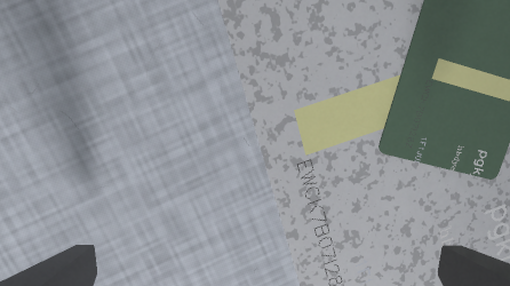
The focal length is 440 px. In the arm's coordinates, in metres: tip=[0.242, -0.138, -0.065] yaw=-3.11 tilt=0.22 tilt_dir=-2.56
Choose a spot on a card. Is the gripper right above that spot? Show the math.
Card: at (475, 48)
Going straight down, the gripper lands at: (247, 229)
Gap right in the picture ≈ 0.085 m
Gap up in the picture ≈ 0.065 m
Picture right, in the arm's axes = (cos(yaw), sin(yaw)) = (cos(-3.11), sin(-3.11)) = (-1.000, -0.032)
Picture up, in the arm's axes = (-sin(yaw), cos(yaw)) = (0.032, -1.000)
Move = gap right × picture right + gap up × picture up = 0.085 × (-1.000, -0.032) + 0.065 × (0.032, -1.000) = (-0.083, -0.068) m
Goal = tip + move = (0.242, -0.138) + (-0.083, -0.068) = (0.159, -0.206) m
Distance to move = √((-0.083)² + (-0.068)²) = 0.107 m
Lined up (within 0.02 m)? 0.107 ≥ 0.02, so no
